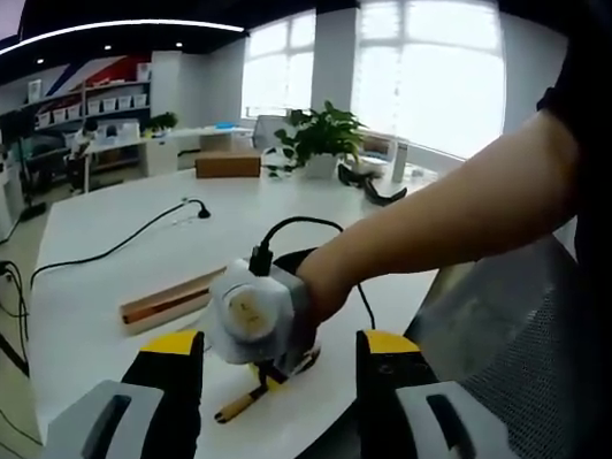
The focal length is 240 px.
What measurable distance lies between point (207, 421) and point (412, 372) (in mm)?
262

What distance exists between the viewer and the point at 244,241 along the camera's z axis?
0.57 meters

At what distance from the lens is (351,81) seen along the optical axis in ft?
8.01

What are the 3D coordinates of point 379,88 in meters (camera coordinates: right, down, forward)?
(0.842, -1.549, 2.286)

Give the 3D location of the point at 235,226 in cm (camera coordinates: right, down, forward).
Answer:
(-19.1, -0.9, 63.8)

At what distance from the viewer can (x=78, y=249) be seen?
0.42 metres

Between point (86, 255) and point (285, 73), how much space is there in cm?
368.4

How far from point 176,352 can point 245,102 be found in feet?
15.44

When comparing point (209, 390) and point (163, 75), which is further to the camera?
point (163, 75)

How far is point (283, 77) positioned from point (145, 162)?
2.37 metres

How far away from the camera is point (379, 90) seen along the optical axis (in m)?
2.29

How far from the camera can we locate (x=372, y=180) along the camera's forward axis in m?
1.15

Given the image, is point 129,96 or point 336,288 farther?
point 129,96

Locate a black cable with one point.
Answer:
(124, 242)

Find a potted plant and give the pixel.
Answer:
(320, 136)

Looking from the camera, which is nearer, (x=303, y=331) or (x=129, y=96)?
(x=303, y=331)

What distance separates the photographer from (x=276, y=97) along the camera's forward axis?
341.9cm

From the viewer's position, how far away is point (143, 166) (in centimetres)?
263.9

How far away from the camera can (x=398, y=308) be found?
0.41m
